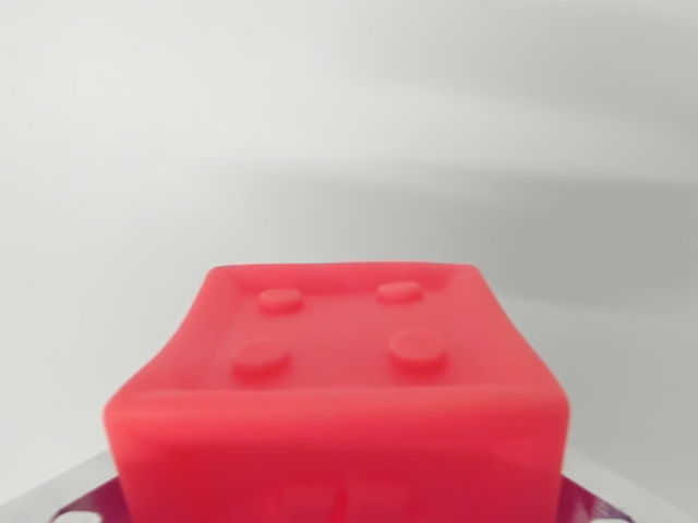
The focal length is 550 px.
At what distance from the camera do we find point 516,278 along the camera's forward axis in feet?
0.860

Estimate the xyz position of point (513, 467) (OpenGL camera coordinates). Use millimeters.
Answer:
(20, -27, -73)

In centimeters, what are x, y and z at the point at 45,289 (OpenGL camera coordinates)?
(-14.8, -1.2, -26.4)

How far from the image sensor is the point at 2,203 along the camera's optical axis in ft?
0.829

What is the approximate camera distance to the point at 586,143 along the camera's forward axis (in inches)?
9.63

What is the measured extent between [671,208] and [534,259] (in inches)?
2.53

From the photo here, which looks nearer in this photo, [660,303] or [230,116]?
[230,116]

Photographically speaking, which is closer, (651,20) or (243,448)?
(243,448)

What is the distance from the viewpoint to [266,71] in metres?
0.236

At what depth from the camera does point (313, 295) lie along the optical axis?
9.9 cm

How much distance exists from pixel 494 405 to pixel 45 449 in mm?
295

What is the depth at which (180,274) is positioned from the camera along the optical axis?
0.860 ft

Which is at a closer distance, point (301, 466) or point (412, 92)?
point (301, 466)

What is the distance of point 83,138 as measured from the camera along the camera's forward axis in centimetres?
24.5

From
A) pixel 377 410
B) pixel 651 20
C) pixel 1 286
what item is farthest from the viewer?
pixel 1 286

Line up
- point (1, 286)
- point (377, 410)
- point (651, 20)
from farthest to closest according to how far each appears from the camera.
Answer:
point (1, 286)
point (651, 20)
point (377, 410)

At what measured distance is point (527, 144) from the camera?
245 millimetres

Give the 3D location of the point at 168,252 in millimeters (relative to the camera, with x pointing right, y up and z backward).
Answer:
(-89, 5, -259)

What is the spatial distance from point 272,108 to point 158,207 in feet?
0.227

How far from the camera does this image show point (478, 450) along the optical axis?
0.071m

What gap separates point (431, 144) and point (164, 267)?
0.136 meters

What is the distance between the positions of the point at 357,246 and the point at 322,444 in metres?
0.192

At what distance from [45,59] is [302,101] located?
4.32 inches
